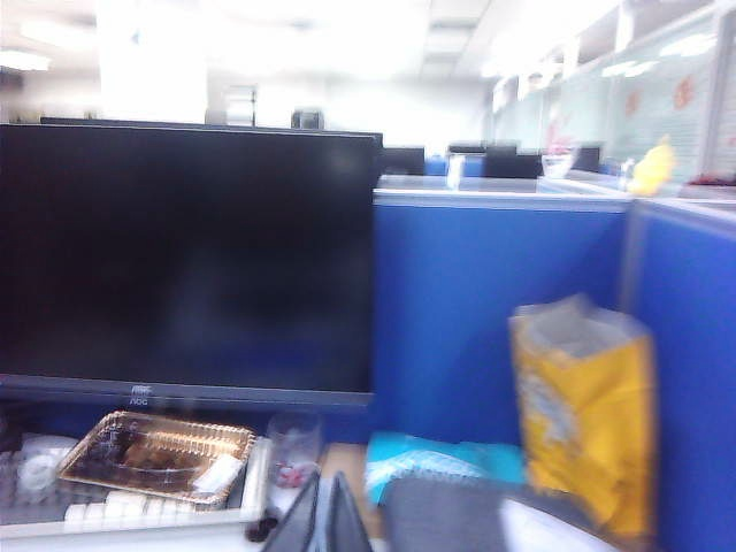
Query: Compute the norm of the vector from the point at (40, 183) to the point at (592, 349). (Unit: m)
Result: 0.720
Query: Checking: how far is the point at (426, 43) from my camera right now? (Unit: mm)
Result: 4694
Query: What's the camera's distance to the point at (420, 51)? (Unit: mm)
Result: 4709
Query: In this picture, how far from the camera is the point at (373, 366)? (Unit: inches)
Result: 27.3
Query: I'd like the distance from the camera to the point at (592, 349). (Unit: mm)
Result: 659
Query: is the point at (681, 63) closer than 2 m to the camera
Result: No
